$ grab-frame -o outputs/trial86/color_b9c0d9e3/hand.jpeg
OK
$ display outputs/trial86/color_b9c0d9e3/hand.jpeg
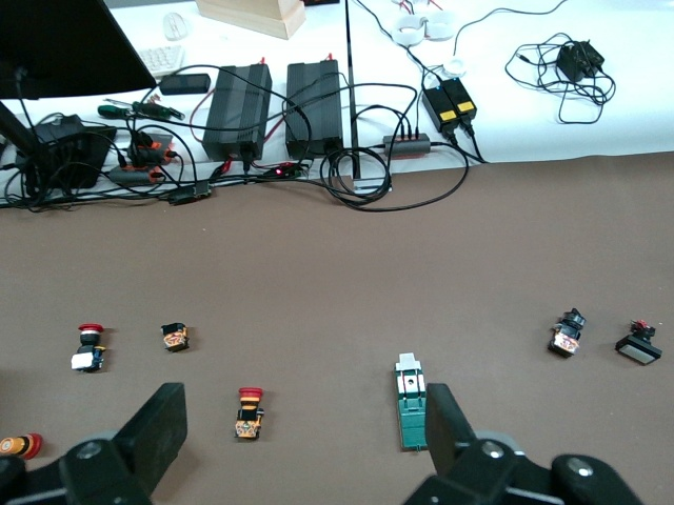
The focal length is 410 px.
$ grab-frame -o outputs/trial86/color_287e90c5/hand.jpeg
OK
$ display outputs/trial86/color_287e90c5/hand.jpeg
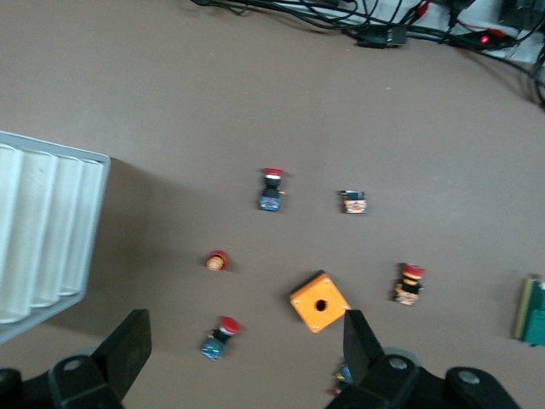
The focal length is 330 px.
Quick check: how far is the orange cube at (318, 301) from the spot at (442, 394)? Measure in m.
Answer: It's about 0.505 meters.
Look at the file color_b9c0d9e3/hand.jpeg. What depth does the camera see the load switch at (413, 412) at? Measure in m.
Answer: 0.610 meters or so.
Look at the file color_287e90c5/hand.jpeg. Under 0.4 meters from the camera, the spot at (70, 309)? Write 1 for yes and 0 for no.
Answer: 0
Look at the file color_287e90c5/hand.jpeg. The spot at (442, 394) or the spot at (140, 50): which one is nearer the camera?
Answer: That would be the spot at (442, 394).
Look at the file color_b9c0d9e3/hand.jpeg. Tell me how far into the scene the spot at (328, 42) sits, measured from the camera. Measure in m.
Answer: About 1.076 meters.
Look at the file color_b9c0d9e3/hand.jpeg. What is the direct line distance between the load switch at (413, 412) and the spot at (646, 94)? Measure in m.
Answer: 0.884 meters
